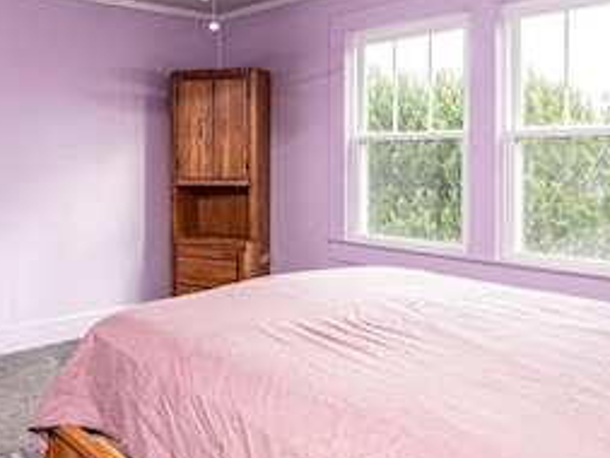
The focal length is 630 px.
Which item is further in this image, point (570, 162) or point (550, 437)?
point (570, 162)

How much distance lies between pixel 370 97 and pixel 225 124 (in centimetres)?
105

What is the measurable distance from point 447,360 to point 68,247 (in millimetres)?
3358

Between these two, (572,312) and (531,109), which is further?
(531,109)

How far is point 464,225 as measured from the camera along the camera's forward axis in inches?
161

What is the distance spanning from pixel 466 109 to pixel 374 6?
0.96m

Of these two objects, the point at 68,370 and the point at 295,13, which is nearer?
the point at 68,370

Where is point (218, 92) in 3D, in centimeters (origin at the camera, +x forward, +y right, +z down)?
(462, -67, -103)

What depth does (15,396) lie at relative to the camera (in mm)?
3408

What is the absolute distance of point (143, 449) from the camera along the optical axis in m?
1.71

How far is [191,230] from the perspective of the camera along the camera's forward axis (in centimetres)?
512

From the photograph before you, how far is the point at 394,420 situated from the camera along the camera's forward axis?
4.58 feet

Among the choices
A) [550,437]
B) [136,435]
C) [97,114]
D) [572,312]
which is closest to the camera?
[550,437]

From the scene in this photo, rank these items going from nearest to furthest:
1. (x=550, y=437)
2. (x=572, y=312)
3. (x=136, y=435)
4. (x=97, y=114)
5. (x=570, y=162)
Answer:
(x=550, y=437) → (x=136, y=435) → (x=572, y=312) → (x=570, y=162) → (x=97, y=114)

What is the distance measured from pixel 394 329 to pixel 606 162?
6.98 feet

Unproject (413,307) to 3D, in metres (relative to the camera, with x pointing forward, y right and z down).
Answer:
(2.36, 0.35, 0.26)

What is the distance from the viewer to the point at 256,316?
2.10 meters

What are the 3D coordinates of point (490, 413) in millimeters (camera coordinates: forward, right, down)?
(1476, 362, 371)

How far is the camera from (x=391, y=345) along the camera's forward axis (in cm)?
193

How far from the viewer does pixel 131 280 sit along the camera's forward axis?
4.92m

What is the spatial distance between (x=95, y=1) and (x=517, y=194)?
3132mm

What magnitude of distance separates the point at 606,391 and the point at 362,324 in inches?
26.6

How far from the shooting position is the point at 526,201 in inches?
155
